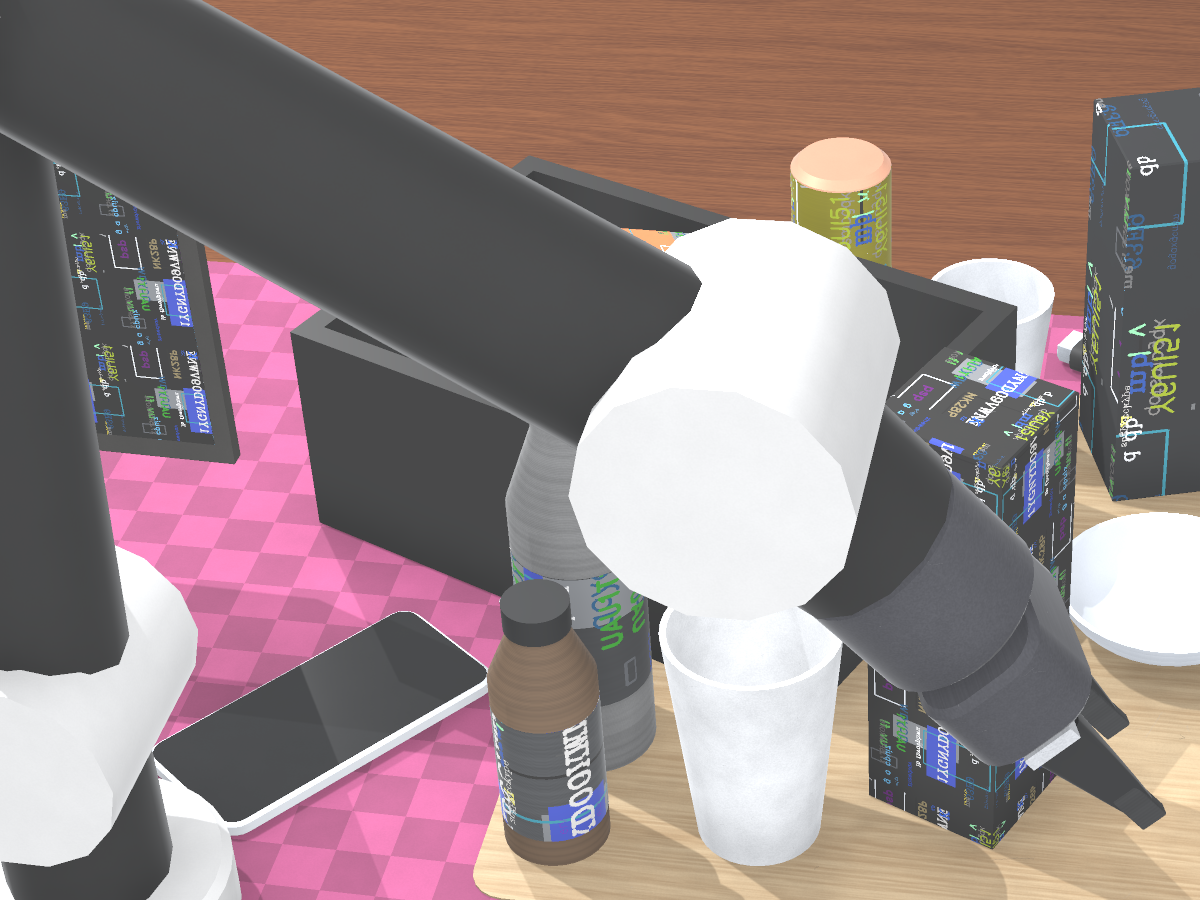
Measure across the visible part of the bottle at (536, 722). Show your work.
True span ~ 4.7 cm
Edge pixels: (492, 727), (601, 717)
Span in the image = sqrt((601 - 492)**2 + (727 - 717)**2) = 109 px
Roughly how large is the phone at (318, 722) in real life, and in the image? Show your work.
True span ~ 15.1 cm
Edge pixels: (195, 792), (458, 645)
Span in the image = sqrt((458 - 195)**2 + (792 - 645)**2) = 301 px
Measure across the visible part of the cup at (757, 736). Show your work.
True span ~ 6.5 cm
Edge pixels: (679, 736), (830, 736)
Span in the image = 830 - 679 = 151 px
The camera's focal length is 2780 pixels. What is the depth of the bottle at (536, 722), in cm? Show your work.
Depth = focal length * true span / span in the image = 2780 * 4.7 / 109 = 119.9 cm
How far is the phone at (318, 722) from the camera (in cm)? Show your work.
Depth = focal length * true span / span in the image = 2780 * 15.1 / 301 = 139.5 cm
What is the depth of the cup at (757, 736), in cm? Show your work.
Depth = focal length * true span / span in the image = 2780 * 6.5 / 151 = 119.7 cm
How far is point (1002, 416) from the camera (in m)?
1.136
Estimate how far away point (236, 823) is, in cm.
126.8
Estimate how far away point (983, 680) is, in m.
0.964
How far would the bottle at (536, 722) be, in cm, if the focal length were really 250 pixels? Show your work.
Depth = focal length * true span / span in the image = 250 * 4.7 / 109 = 10.8 cm
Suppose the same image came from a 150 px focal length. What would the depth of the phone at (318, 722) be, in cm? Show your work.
Depth = focal length * true span / span in the image = 150 * 15.1 / 301 = 7.5 cm
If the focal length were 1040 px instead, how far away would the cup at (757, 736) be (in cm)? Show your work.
Depth = focal length * true span / span in the image = 1040 * 6.5 / 151 = 44.8 cm
